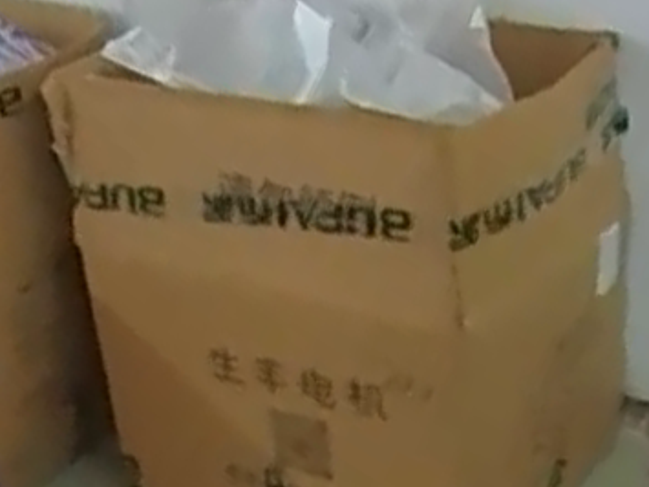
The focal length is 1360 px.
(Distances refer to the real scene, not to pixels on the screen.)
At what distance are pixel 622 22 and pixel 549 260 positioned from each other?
29.2cm

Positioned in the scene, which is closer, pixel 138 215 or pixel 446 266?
pixel 446 266

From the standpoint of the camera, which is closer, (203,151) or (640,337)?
(203,151)

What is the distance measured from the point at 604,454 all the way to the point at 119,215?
67.4 cm

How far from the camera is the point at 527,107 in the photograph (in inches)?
53.48

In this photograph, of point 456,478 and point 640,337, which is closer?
point 456,478

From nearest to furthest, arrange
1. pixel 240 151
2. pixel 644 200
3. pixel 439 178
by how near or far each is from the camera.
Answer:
pixel 439 178 → pixel 240 151 → pixel 644 200

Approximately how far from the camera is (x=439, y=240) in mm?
1342

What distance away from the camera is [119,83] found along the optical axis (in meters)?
1.527

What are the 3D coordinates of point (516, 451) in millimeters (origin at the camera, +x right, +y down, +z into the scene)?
(208, 225, 1462)

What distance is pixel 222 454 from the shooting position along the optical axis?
163.0 cm

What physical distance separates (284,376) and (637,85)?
1.741 ft

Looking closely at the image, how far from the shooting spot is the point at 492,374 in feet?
4.596

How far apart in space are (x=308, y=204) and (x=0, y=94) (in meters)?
0.428

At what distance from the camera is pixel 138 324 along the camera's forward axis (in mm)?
1631

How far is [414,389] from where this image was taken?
1.417m

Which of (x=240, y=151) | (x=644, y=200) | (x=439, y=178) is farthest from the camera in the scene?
(x=644, y=200)

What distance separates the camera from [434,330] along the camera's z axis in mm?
1384

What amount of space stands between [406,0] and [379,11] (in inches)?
1.55

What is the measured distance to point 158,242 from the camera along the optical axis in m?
1.551

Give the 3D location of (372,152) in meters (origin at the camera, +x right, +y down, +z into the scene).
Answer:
(0.048, -0.091, 1.363)

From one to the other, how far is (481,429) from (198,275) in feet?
1.198

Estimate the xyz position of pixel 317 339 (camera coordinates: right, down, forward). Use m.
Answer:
(-0.008, 0.104, 1.465)
